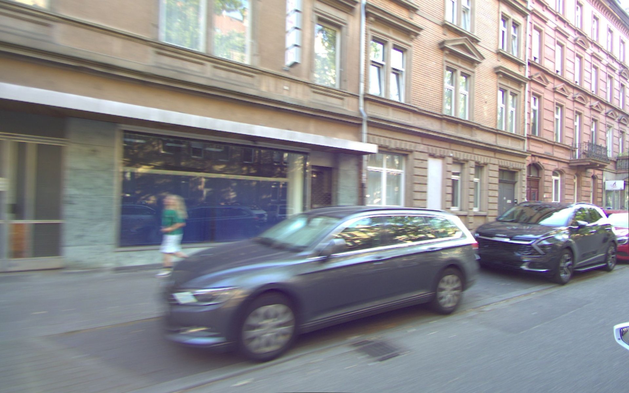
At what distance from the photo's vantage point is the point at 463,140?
1356 centimetres

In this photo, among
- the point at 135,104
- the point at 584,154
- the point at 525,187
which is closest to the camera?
the point at 135,104

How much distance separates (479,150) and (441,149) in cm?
270

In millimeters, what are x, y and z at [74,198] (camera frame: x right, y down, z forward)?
(-4915, -7, 6542)

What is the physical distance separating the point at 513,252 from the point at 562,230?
1284 mm

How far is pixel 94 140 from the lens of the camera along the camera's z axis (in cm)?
671

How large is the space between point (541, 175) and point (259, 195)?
1666 cm

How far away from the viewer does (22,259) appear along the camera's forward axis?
250 inches

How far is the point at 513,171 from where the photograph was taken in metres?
16.5

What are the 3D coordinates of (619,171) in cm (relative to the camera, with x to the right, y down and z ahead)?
(2226, -191, 2369)

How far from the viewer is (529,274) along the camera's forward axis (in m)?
7.03

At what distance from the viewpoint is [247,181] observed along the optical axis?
9186mm

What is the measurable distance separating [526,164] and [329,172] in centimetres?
1318

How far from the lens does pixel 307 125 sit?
9.56 metres

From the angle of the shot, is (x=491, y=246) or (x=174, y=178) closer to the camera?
(x=491, y=246)

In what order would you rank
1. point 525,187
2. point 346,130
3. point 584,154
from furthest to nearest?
point 584,154 > point 525,187 > point 346,130

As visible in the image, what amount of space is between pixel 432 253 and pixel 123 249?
634 centimetres

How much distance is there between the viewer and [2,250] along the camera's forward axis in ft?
20.4

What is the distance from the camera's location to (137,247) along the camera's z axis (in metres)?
7.15

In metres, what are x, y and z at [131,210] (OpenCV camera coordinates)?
(-4.39, 0.26, 7.64)

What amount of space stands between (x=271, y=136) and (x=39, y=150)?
4792 mm

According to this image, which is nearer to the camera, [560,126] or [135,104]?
[135,104]

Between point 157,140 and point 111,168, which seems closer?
point 111,168
